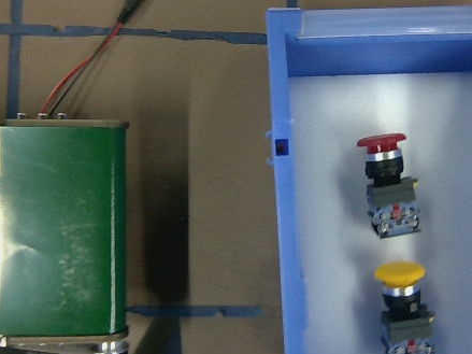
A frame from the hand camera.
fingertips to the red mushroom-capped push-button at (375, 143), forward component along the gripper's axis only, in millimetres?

around 225 mm

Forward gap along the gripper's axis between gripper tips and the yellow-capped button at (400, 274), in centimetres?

around 21.5 cm

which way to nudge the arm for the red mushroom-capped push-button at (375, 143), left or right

right

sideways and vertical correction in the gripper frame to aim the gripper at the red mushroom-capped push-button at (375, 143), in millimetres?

right 50 mm, then up 35 mm

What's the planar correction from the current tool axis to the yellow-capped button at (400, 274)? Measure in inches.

right 2.7 in, then down 2.5 in

